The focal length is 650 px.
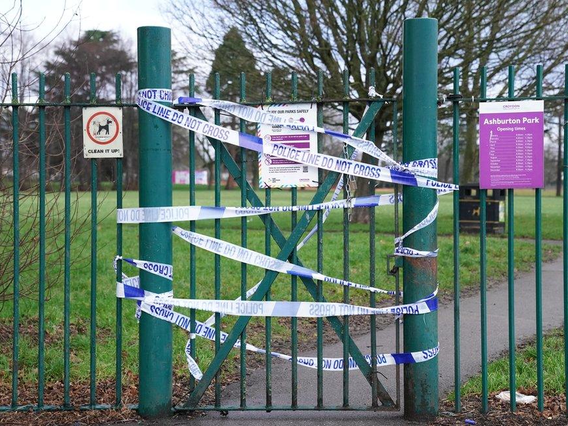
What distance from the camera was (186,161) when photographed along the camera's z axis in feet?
260

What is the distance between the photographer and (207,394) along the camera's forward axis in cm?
539

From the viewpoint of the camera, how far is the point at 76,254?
1238 cm

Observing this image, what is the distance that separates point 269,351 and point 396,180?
56.7 inches

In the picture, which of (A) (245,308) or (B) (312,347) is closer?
(A) (245,308)

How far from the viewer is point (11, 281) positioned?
6.15m

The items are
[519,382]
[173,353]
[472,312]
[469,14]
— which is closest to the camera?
[519,382]

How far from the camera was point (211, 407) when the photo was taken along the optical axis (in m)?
4.50

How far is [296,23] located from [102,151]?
45.3 feet

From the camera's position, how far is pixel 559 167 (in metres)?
67.5

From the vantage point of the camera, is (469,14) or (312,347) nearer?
(312,347)

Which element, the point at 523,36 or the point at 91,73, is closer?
the point at 91,73

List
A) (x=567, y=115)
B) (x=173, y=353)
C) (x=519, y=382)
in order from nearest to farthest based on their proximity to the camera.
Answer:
(x=567, y=115) → (x=519, y=382) → (x=173, y=353)

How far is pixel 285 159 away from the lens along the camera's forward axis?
4418 millimetres

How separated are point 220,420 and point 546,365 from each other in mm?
2928

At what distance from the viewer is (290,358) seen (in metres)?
4.48

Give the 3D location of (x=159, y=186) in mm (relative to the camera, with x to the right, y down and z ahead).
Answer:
(-845, -179, 4442)

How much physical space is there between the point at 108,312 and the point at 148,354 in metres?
3.17

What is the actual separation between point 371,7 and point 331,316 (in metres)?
13.6

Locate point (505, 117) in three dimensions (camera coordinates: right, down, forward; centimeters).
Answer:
(148, -64, 435)

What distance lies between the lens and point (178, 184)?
73.4 metres

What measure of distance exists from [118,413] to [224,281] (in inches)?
197

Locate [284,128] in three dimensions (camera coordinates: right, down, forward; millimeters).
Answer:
(0, -575, 4457)
